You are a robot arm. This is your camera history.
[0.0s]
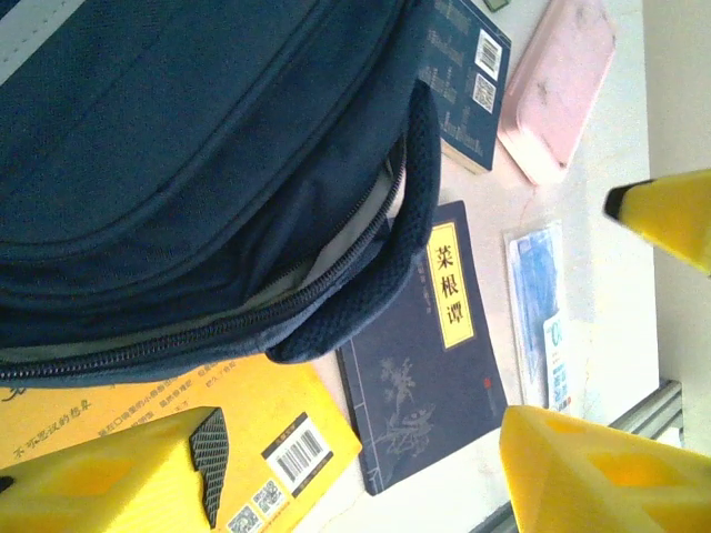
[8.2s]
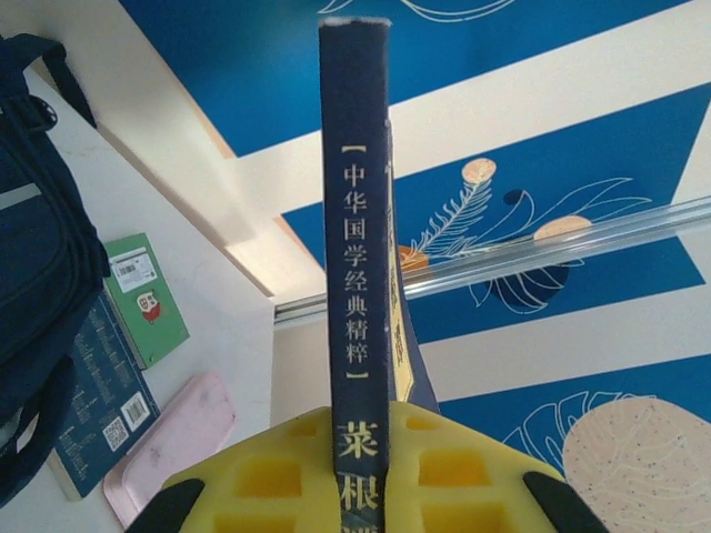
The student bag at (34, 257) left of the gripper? yes
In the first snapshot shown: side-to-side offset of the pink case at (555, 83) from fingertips 17.4 centimeters to the right
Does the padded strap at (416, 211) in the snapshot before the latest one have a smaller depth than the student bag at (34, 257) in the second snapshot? yes
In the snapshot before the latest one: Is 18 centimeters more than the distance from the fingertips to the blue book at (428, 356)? no
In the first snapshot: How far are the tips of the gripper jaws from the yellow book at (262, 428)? 17.0 centimeters
